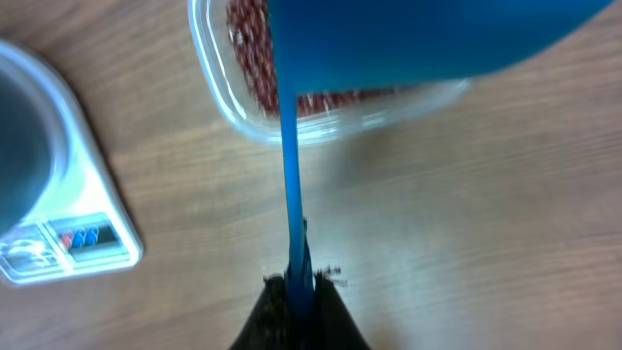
<question>Estimate depth: the spot at pixel 150,266.
(A) 1049 mm
(B) 585 mm
(C) 326 mm
(D) 182 mm</question>
<answer>C</answer>
<question>Give me the direct distance from the spot at pixel 401,152 to the spot at pixel 150,266.
(A) 269 mm
(B) 62 mm
(C) 129 mm
(D) 30 mm</question>
<answer>A</answer>
<question>In this photo, does the spot at pixel 465,293 lie less than 400 mm from the point the shot was taken from?
(A) Yes
(B) No</question>
<answer>A</answer>
<question>How far from the spot at pixel 465,293 is the spot at pixel 301,160?
(A) 194 mm
(B) 57 mm
(C) 105 mm</question>
<answer>A</answer>
